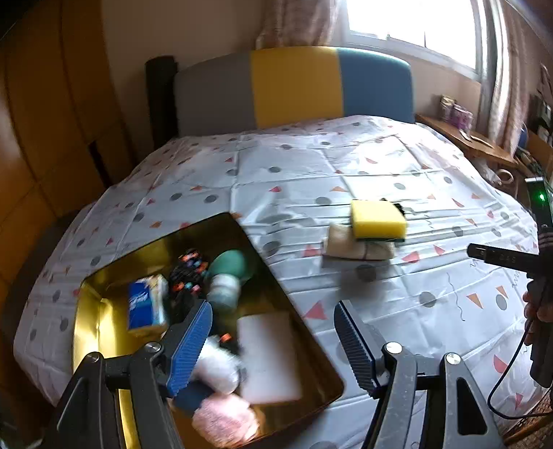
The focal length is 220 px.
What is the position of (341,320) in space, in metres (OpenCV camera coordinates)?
(0.032, 0.047, 0.099)

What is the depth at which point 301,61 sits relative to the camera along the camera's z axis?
2.495 feet

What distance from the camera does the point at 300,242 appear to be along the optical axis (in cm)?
32.9

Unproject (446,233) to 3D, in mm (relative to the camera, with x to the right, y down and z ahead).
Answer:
(315, 10, 324)

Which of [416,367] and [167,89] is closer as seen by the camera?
[416,367]

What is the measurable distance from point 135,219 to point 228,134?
49.4cm

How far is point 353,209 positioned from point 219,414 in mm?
290

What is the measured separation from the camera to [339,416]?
14.5 cm

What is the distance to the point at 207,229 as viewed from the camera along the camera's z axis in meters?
0.317

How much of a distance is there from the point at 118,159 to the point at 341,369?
1.428 m

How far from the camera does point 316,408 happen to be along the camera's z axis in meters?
0.154

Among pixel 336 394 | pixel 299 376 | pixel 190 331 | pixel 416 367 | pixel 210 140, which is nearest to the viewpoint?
pixel 416 367

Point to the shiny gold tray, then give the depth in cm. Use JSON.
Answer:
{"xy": [96, 323], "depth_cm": 23.1}

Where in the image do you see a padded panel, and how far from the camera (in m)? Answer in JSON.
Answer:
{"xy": [296, 87], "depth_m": 0.814}

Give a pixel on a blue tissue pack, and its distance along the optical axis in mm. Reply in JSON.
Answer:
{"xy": [143, 308], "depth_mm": 222}

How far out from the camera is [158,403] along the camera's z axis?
4.1 centimetres

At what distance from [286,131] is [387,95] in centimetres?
51.5

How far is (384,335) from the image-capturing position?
209mm

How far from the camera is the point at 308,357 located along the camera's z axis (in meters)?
0.194

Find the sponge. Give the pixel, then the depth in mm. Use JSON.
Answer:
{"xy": [377, 220], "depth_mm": 256}

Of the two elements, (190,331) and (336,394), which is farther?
(336,394)
